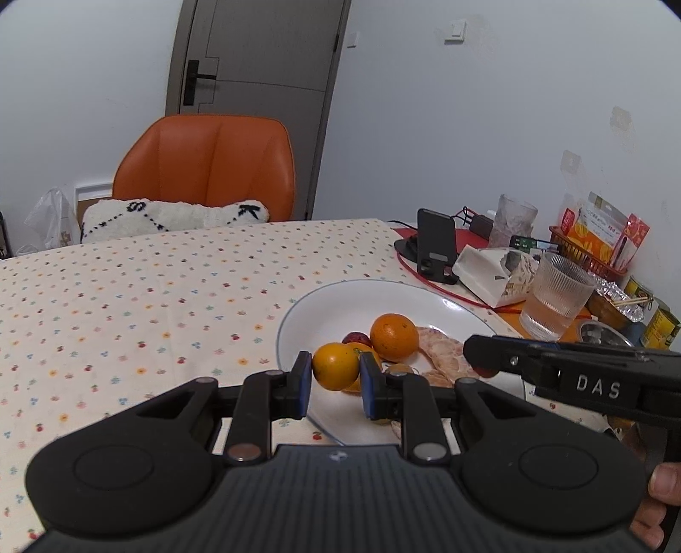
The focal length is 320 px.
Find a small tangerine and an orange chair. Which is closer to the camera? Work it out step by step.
Small tangerine: at (336, 367), depth ≈ 14.5 cm
Orange chair: at (204, 166), depth ≈ 70.6 cm
Depths: 14.5 < 70.6
Closer: small tangerine
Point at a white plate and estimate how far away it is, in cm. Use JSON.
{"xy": [341, 294], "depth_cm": 30.0}
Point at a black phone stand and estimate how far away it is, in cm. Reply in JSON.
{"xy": [436, 247], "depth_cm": 44.8}
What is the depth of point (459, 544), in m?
0.034
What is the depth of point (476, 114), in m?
0.856
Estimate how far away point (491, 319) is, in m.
0.366
